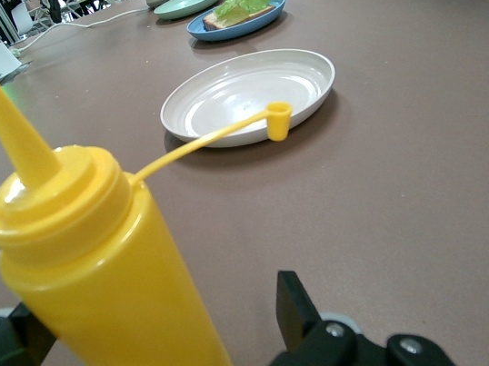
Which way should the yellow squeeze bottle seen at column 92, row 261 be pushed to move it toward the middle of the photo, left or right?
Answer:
right
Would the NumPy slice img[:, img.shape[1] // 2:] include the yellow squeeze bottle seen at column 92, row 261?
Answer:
no
